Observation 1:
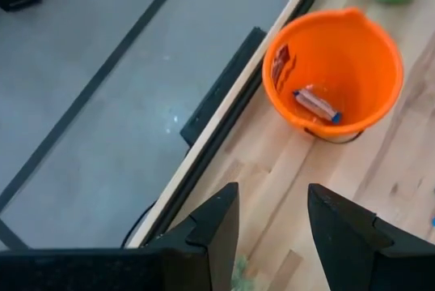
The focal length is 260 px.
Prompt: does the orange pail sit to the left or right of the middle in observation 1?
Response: Right.

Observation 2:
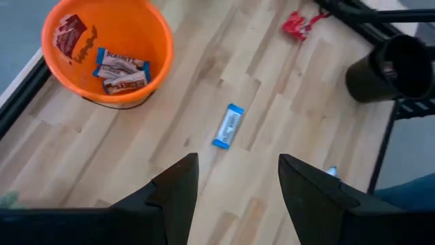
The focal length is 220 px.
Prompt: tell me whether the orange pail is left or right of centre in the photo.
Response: Left.

